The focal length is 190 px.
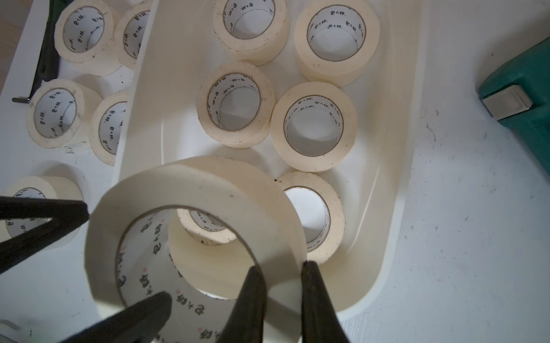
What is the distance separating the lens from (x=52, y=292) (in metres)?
0.319

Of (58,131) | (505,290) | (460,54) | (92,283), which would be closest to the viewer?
(92,283)

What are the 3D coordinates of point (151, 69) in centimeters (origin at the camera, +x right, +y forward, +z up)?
(-16.9, 25.9, 12.5)

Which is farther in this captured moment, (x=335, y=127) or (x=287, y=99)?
(x=335, y=127)

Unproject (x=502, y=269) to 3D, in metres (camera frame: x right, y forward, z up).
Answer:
(0.297, 0.254, -0.126)

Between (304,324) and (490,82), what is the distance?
36.3 centimetres

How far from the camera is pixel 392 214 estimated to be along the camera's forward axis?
0.632 feet

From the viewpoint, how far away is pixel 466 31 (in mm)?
289

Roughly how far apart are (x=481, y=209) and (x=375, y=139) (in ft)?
0.546

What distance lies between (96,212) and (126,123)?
0.208 metres

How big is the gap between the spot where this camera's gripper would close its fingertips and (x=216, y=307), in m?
0.065

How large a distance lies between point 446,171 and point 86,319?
592 mm

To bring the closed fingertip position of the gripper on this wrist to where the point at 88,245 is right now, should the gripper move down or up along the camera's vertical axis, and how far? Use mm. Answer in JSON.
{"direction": "up", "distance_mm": 17}

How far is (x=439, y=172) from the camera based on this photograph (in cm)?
27.4

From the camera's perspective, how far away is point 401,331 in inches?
10.23

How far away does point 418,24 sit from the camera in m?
0.209

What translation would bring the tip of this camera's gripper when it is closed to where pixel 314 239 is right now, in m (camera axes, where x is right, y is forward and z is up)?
(0.053, 0.185, -0.046)

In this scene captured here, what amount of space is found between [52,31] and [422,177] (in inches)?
27.29

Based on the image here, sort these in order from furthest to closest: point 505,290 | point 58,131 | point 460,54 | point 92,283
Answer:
1. point 58,131
2. point 460,54
3. point 505,290
4. point 92,283

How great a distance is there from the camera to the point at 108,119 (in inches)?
12.50

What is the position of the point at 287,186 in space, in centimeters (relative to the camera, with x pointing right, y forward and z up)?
(1.3, 26.1, -2.3)

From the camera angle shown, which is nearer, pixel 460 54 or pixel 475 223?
pixel 475 223

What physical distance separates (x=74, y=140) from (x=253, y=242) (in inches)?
16.34

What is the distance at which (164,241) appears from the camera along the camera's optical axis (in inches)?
5.14

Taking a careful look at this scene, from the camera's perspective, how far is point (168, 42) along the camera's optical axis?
0.275m

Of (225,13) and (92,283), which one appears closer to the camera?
(92,283)

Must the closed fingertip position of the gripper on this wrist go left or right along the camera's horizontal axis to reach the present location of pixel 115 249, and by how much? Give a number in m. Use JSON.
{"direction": "left", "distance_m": 0.077}
